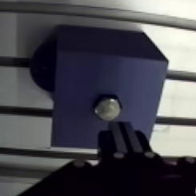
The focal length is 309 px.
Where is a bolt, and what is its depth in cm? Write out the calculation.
Pixel: (106, 109)
Edge pixels: (102, 119), (113, 98)
Apparent size = sqrt((113 - 102)**2 + (119 - 98)**2) = 24 px
True size ~ 1.7 cm
Distance from the camera = focal length * true size / apparent size = 309 * 1.7 / 24 = 21.9 cm
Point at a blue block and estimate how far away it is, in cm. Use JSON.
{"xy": [84, 71], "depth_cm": 19.7}
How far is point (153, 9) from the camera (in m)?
0.243
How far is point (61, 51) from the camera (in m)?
0.192
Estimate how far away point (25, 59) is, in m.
0.273
